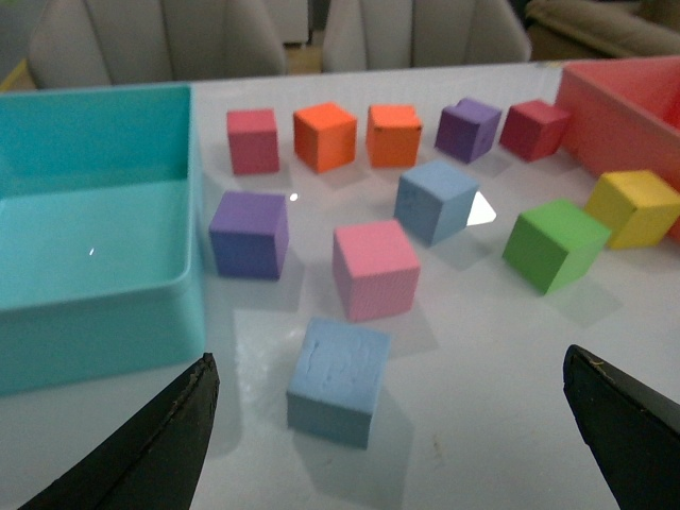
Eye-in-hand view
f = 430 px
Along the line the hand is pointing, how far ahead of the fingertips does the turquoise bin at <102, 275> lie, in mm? I'd say 264 millimeters.
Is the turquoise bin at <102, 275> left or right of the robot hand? Left.
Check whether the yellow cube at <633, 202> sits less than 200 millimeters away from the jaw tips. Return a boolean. false
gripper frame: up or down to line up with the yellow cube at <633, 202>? In the gripper's own frame, the vertical direction toward the yellow cube at <633, 202> is down.
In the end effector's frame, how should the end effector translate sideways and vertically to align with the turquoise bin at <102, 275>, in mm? The gripper should go 235 millimeters left and 144 millimeters down.
